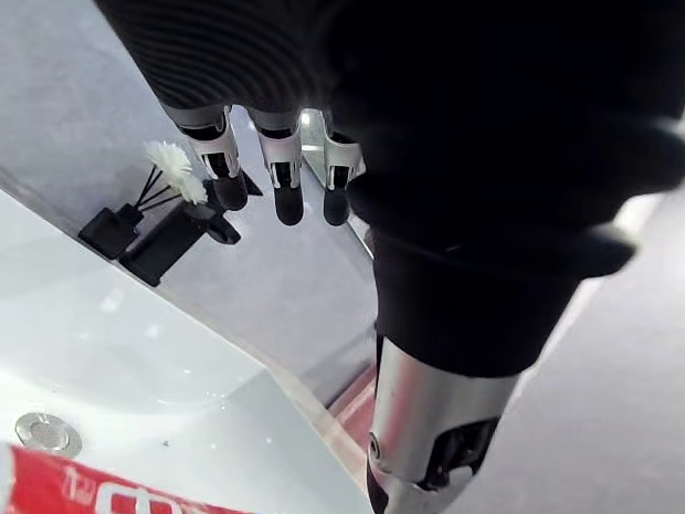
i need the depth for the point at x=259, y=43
5.7 cm
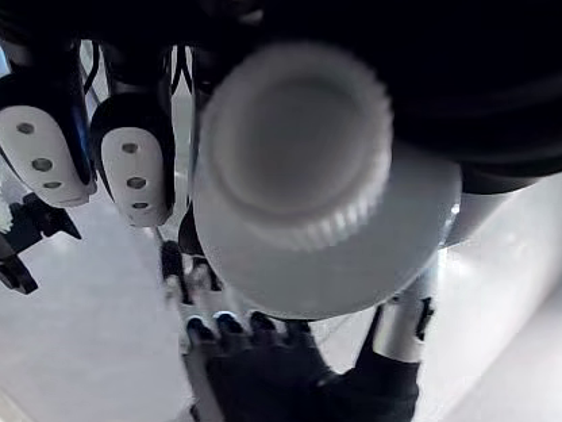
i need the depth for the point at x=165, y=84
9.7 cm
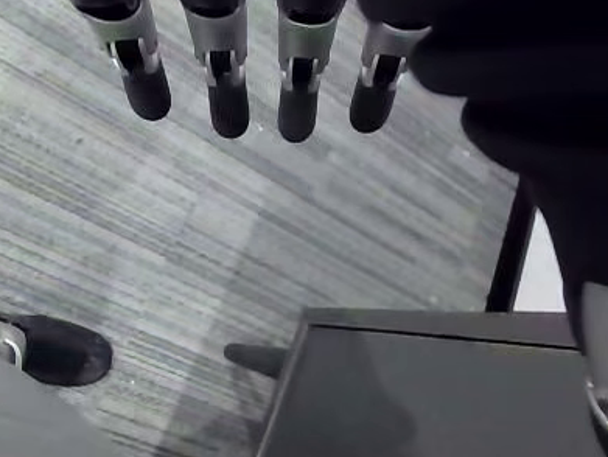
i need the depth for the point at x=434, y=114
83.5 cm
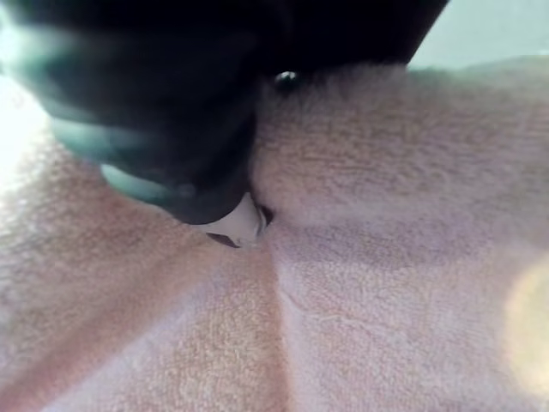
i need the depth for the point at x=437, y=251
9.3 cm
